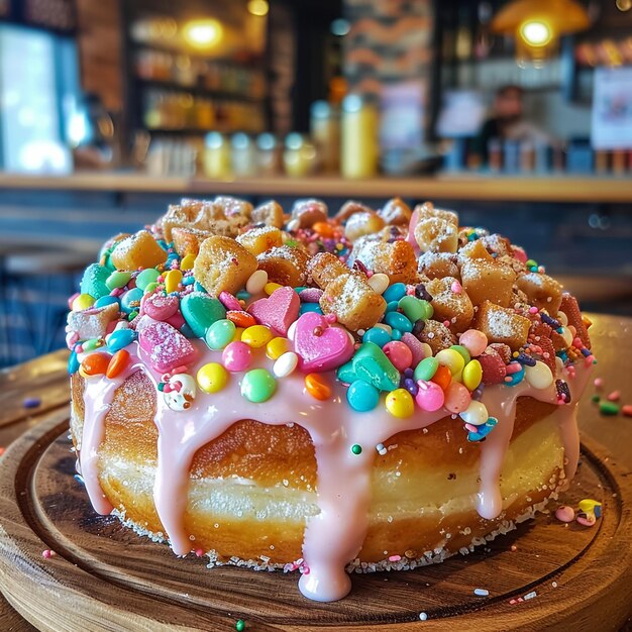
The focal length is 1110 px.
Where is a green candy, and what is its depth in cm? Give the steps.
Location: (376, 367)
Edges: (357, 349), (396, 388)
Size in the image = √((396 − 357)² + (388 − 349)²) = 55 px
Actual size ≈ 1.6 cm
Depth = focal length × actual size / size in the image = 1110 × 1.6 / 55 = 32.3 cm
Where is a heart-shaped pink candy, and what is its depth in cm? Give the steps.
Location: (320, 344)
Edges: (297, 322), (343, 363)
Size in the image = √((343 − 297)² + (363 − 322)²) = 62 px
Actual size ≈ 1.8 cm
Depth = focal length × actual size / size in the image = 1110 × 1.8 / 62 = 32.2 cm
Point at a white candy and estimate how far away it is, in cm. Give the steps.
Location: (181, 395)
Edges: (174, 409), (188, 375)
Size in the image = √((188 − 174)² + (409 − 375)²) = 37 px
Actual size ≈ 1.1 cm
Depth = focal length × actual size / size in the image = 1110 × 1.1 / 37 = 33.0 cm
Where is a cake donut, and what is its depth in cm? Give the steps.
Location: (321, 387)
Edges: (71, 379), (580, 395)
Size in the image = √((580 − 71)² + (395 − 379)²) = 509 px
Actual size ≈ 15.6 cm
Depth = focal length × actual size / size in the image = 1110 × 15.6 / 509 = 34.0 cm
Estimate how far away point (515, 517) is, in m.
0.36
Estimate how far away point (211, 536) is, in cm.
34.2
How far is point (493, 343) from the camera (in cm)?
34.6
